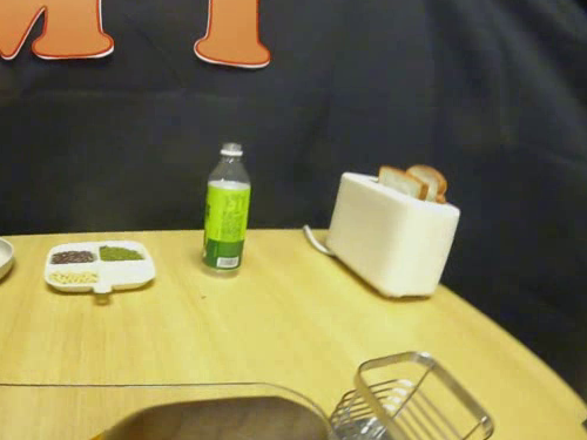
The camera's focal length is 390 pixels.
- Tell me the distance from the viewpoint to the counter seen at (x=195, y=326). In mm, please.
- about 397 mm
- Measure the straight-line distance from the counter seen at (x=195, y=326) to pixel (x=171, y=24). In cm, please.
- about 63.9 cm
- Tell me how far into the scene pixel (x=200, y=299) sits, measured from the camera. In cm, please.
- about 46.3 cm
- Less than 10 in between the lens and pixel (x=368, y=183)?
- nope
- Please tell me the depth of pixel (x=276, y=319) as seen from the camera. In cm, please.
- about 45.1 cm
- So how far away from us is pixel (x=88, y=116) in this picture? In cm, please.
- about 61.3 cm
